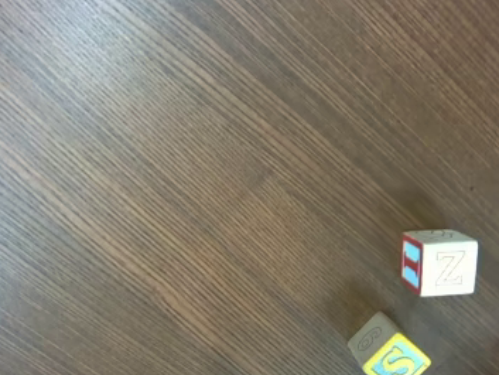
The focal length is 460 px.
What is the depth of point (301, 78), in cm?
24.4
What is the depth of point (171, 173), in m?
0.250
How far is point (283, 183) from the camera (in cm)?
25.6
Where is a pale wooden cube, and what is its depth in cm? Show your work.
Location: (438, 262)
Edges: (402, 263), (477, 263)
Size in pixels = 477 - 402 = 75 px
Physical size ≈ 3.9 cm
Depth = focal length * physical size / size in pixels = 460 * 3.9 / 75 = 23.9 cm
